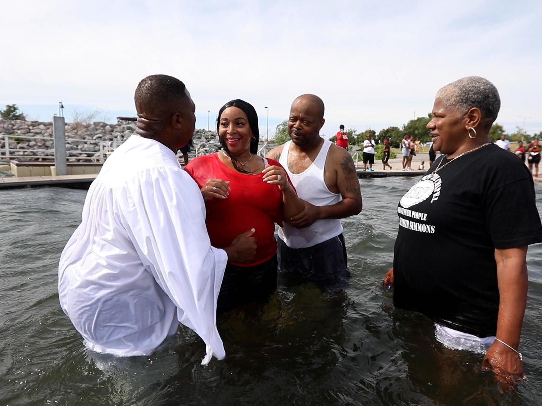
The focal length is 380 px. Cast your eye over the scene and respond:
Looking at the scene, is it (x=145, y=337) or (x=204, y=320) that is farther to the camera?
(x=145, y=337)

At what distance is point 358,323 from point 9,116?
2123 inches

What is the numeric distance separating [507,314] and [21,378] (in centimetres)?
302

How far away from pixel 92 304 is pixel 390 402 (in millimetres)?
1841

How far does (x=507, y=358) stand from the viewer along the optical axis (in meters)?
1.91

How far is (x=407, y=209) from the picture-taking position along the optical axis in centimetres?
237

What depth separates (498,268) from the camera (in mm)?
1933

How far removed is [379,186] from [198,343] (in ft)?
44.0

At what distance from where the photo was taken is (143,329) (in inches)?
83.6

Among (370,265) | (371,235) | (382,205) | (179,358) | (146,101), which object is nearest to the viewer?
(146,101)

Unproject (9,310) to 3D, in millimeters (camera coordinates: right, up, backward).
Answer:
(-2517, -1043, -3837)

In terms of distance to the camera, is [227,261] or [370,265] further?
[370,265]

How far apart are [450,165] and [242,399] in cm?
188

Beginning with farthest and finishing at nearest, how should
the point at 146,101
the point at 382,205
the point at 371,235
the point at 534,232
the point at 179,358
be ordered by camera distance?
the point at 382,205 → the point at 371,235 → the point at 179,358 → the point at 146,101 → the point at 534,232

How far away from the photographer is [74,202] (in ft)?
34.3

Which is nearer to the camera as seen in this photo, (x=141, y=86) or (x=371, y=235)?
(x=141, y=86)

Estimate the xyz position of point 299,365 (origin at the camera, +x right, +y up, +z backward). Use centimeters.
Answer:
(21, -117, -274)

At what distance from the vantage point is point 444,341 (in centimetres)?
238

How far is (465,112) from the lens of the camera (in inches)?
80.4

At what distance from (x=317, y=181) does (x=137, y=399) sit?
1988 millimetres

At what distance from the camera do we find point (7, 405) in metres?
2.33

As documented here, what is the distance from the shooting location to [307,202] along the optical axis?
3.01 m

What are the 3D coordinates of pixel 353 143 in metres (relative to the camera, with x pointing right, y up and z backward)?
(9.93, 7.07, -44.88)
